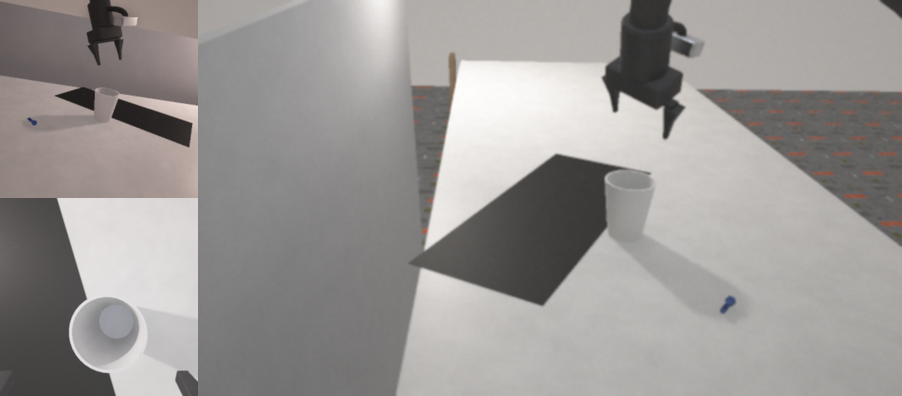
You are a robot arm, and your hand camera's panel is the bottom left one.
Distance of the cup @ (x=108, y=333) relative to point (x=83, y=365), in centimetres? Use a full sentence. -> A string stretched from point (x=83, y=365) to the cup @ (x=108, y=333) would measure 6.6 cm.
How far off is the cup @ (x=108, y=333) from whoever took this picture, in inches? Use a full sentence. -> The depth of the cup @ (x=108, y=333) is 11.6 in.
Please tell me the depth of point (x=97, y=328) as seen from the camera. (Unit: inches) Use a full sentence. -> The distance from the camera to point (x=97, y=328) is 11.1 in.
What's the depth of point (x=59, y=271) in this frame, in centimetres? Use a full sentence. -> Measured from the camera, point (x=59, y=271) is 31.1 cm away.
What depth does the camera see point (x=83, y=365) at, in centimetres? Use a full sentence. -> The range from the camera to point (x=83, y=365) is 30.5 cm.
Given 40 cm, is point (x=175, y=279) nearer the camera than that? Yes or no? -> yes
